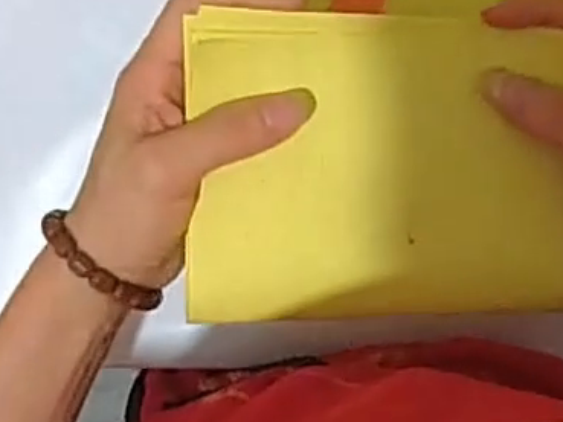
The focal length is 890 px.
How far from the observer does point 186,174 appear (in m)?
0.310

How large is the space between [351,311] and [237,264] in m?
0.049

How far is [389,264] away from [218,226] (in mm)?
66

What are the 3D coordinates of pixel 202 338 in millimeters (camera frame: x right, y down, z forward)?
(-39, 63, 442)

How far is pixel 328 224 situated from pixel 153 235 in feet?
0.210

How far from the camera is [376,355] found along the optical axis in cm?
40.7

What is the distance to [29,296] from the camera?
33.2cm

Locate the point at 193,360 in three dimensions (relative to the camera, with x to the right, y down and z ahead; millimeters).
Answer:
(-43, 74, 445)

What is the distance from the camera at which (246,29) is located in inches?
12.40

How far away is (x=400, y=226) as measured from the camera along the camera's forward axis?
13.20 inches

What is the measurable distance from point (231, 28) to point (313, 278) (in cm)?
9.7

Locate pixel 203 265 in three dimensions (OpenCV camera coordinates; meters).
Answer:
(-0.029, 0.020, 0.334)

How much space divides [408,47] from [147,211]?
0.358 ft

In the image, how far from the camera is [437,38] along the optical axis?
0.320m

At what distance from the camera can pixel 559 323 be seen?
0.449 metres

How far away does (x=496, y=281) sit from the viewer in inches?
13.79

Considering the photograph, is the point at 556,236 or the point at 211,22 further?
the point at 556,236

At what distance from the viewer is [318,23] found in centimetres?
31.7

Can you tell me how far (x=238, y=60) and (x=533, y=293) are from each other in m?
0.150
